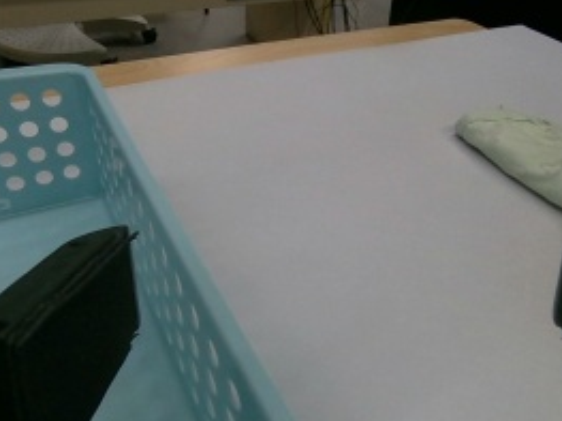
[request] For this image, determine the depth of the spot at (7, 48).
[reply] approximately 1620 millimetres
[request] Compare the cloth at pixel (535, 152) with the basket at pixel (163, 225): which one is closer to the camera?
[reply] the basket
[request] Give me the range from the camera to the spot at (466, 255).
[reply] approximately 278 millimetres
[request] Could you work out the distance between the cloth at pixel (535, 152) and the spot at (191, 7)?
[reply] approximately 1325 millimetres
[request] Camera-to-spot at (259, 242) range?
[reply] approximately 276 millimetres
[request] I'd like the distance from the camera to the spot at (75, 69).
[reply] approximately 249 millimetres
